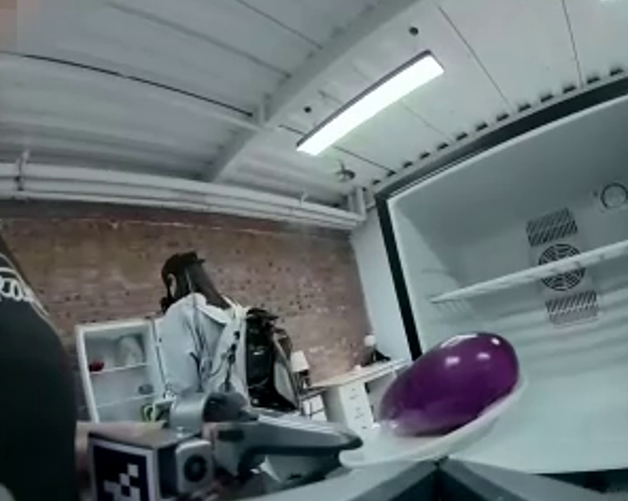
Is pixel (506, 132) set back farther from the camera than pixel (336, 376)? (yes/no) No
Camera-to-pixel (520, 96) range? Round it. 2.5 m
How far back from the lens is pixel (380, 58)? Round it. 2.1 m
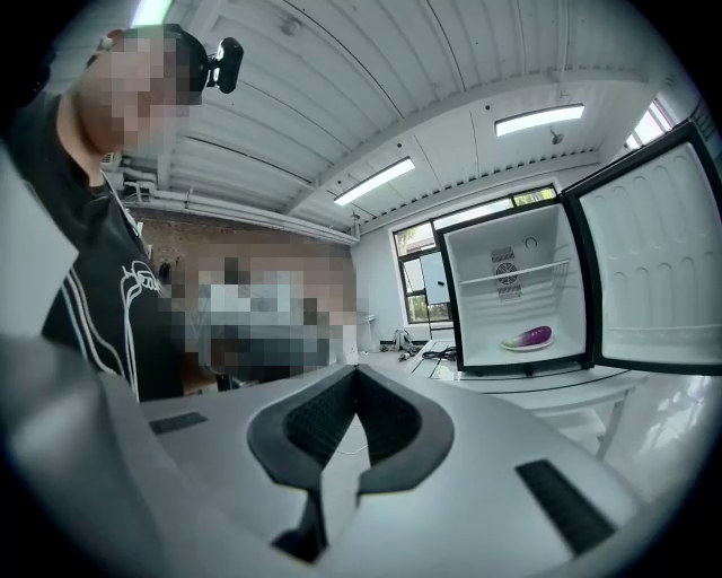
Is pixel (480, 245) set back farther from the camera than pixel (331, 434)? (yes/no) Yes
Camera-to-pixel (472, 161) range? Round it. 2.0 m
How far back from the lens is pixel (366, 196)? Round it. 2.9 m
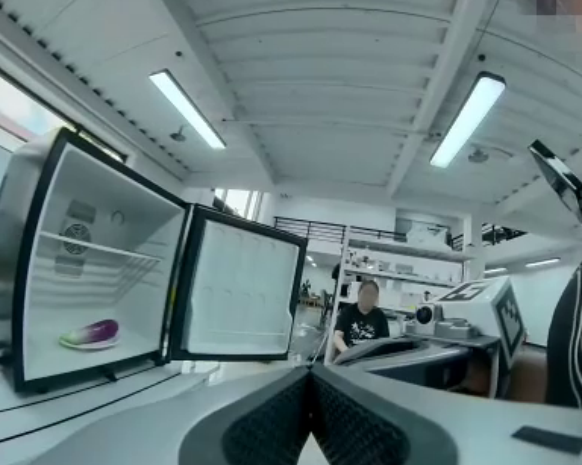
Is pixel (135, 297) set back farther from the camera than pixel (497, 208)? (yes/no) No
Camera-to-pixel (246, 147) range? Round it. 3.2 m
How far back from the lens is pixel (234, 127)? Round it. 2.8 m
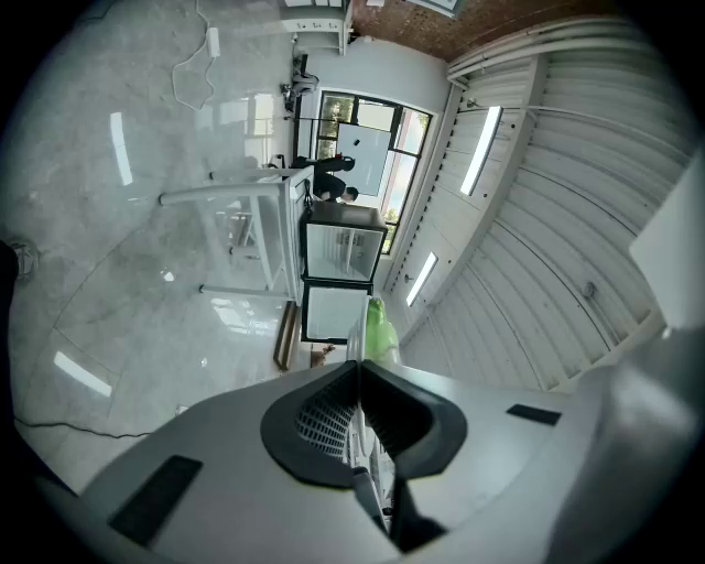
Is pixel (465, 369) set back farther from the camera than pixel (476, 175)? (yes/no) Yes
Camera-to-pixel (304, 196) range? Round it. 0.9 m
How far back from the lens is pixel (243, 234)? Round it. 1.5 m
